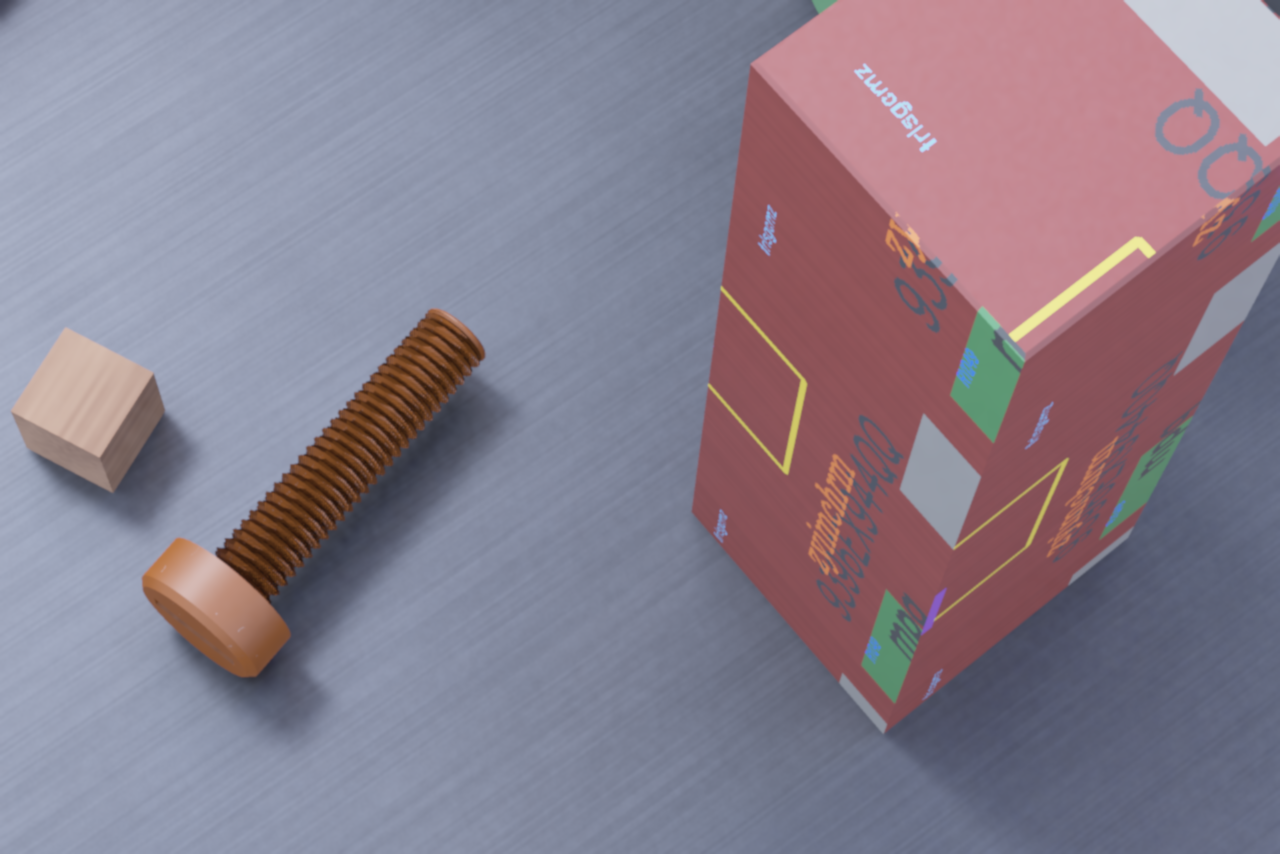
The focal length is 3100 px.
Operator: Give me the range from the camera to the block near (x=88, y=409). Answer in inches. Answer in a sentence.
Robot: It's roughly 25 in from the lens.
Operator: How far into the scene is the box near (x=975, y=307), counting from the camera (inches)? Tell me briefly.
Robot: 18 in, roughly.
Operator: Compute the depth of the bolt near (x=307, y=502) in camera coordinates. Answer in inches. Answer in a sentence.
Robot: It's about 25 in away.
